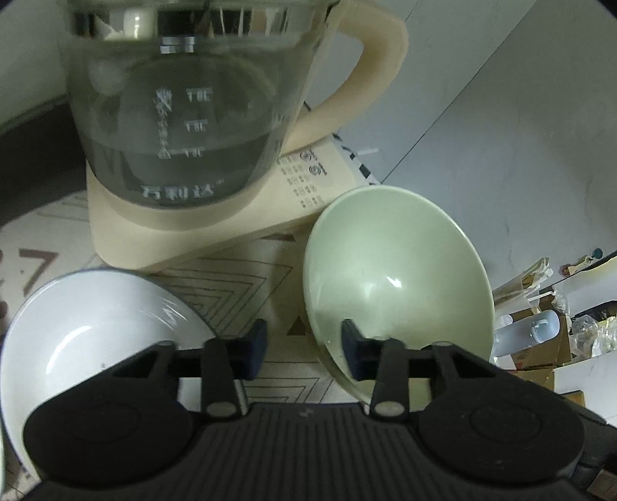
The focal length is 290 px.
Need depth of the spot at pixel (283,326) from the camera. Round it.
21 cm
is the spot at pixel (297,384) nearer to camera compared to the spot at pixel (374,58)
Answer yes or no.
no
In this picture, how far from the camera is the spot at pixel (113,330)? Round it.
16 cm
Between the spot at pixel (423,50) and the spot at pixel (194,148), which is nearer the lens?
the spot at pixel (194,148)
